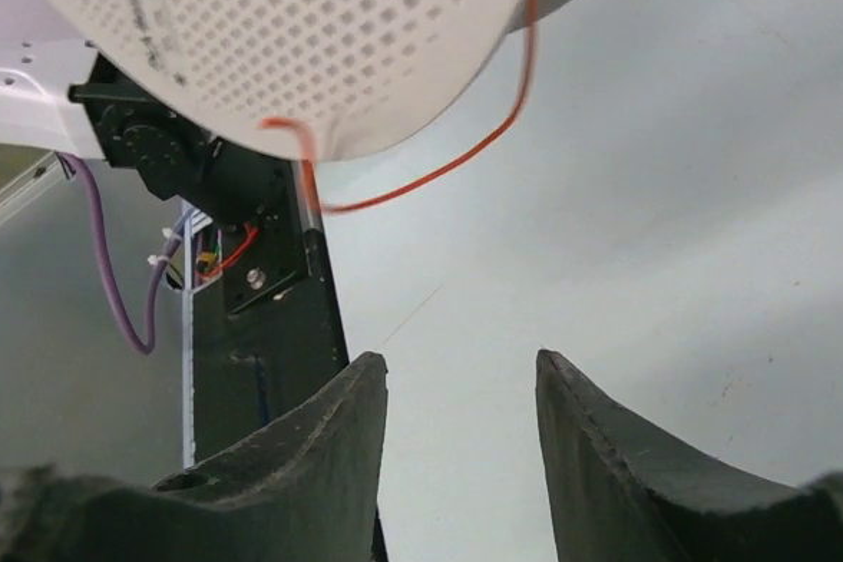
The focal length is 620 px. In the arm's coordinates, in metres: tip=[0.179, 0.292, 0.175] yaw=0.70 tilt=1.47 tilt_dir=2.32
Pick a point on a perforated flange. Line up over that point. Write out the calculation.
Perforated flange: pixel (337, 37)
Where the gripper would land: (623, 507)
Offset right in the picture ~ 0.009 m (measured parallel to the ground, though from here the point appears left of the landing spot)
Offset up in the picture ~ 0.033 m
Picture right, in the arm's axes = (cos(yaw), sin(yaw)) = (cos(0.70), sin(0.70)) = (0.765, 0.644)
Picture up, in the arm's axes = (-sin(yaw), cos(yaw)) = (-0.644, 0.765)
Move = offset right * picture right + offset up * picture up = 0.009 * (0.765, 0.644) + 0.033 * (-0.644, 0.765) = (-0.014, 0.031) m
New position = tip + move = (0.179, 0.292) + (-0.014, 0.031) = (0.165, 0.323) m
Distance to move = sqrt((-0.014)**2 + 0.031**2) = 0.034 m
Lined up to begin with (within 0.02 m)? 0.034 >= 0.02, so no
